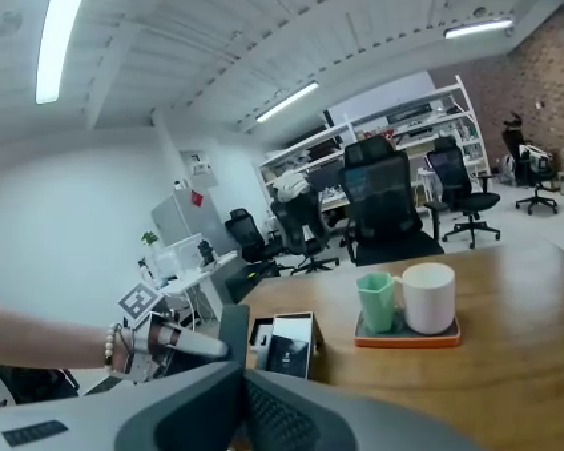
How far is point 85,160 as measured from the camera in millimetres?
1460

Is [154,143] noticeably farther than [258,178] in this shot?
No

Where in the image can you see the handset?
(230,323)

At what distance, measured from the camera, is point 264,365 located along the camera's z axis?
0.825ft

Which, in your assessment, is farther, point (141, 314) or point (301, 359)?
point (301, 359)

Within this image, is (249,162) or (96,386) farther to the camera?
(249,162)

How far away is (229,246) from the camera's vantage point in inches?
85.34

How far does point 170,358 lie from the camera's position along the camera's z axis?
0.194 m

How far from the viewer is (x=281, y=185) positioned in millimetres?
1855

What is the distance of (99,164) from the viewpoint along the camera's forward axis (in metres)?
1.573

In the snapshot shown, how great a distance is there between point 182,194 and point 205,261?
2.866 feet

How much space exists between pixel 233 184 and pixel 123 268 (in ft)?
6.711

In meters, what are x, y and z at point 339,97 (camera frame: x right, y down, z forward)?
(1.059, -2.246, 3.396)

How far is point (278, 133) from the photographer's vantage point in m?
4.238

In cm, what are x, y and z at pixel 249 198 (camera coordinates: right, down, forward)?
(-53.9, -45.7, 339.1)

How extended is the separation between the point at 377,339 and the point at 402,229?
1.238 m

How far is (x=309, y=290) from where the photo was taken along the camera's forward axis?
0.564 m

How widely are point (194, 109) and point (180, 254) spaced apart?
7.897 ft
